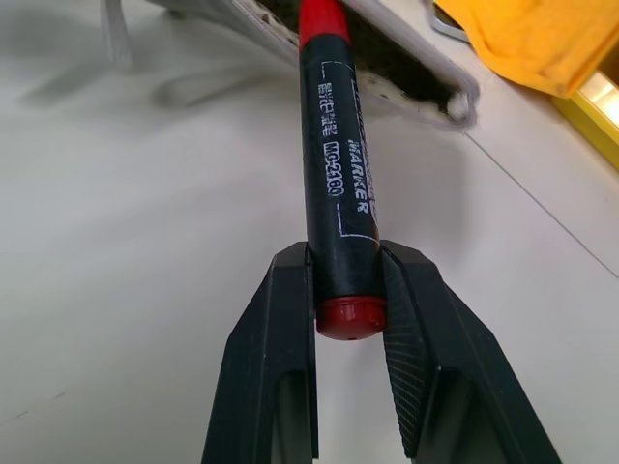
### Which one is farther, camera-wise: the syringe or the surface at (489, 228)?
I can't tell, because I don't see any syringe.

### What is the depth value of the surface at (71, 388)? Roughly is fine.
5 inches

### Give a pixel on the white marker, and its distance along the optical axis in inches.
I don't see a white marker.

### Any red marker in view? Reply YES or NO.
YES

